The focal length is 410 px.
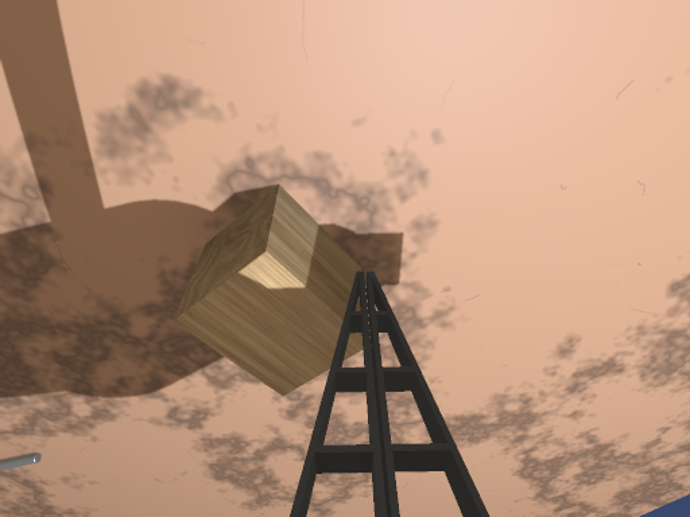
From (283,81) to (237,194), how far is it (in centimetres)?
5.3

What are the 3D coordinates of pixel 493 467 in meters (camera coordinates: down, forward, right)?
(0.165, 0.325, 0.117)

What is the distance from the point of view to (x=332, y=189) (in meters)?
0.18

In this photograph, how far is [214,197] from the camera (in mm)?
183

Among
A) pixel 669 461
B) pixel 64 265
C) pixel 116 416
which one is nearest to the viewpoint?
pixel 64 265

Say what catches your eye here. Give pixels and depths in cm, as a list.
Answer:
- block (272, 294): 14.7 cm

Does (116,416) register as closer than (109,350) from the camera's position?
No

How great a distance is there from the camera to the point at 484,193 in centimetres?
18.8

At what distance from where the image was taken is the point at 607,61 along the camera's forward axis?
0.521 ft

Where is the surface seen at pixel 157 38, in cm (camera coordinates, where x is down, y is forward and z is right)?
(-7.9, 14.7, -6.7)

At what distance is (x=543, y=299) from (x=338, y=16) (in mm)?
175

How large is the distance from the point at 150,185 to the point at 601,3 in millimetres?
188

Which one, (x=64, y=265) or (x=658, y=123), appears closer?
(x=658, y=123)

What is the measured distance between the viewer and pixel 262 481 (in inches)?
12.58

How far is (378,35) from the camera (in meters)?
0.15

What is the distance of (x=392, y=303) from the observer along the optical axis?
0.22m

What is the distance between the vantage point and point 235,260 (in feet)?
0.49

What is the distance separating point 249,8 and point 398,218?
0.10 m
